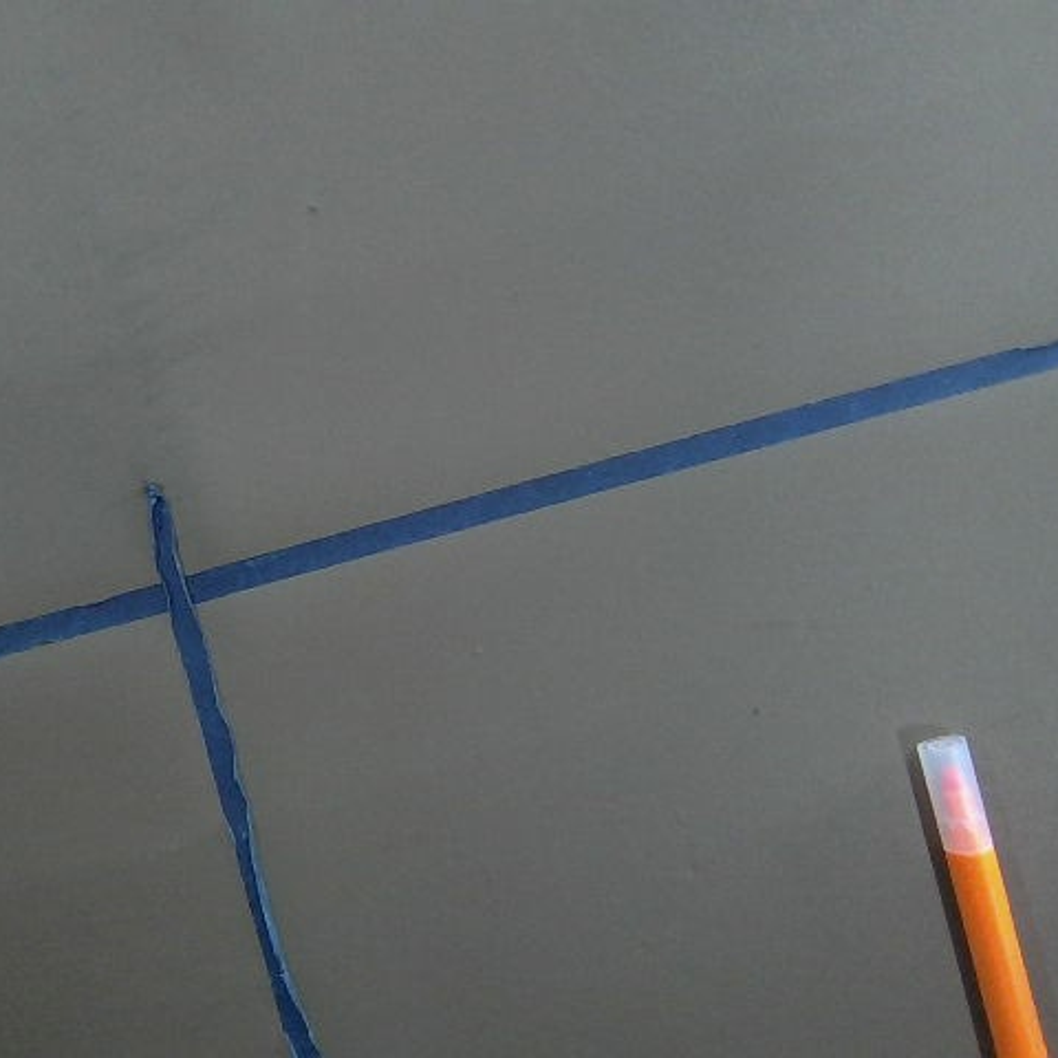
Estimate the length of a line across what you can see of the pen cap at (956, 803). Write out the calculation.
Real span: about 4.0 cm
Endpoints: (939, 737), (970, 854)
Apparent span = sqrt((970 - 939)^2 + (854 - 737)^2) = 121 px
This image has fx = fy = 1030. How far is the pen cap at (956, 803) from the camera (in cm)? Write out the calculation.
Distance from the camera = focal length * real span / apparent span = 1030 * 4.0 / 121 = 34.0 cm
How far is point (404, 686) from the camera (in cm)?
34.1
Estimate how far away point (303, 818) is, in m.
0.342
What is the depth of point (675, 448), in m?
0.341
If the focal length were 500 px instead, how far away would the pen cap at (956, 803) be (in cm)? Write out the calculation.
Distance from the camera = focal length * real span / apparent span = 500 * 4.0 / 121 = 16.5 cm
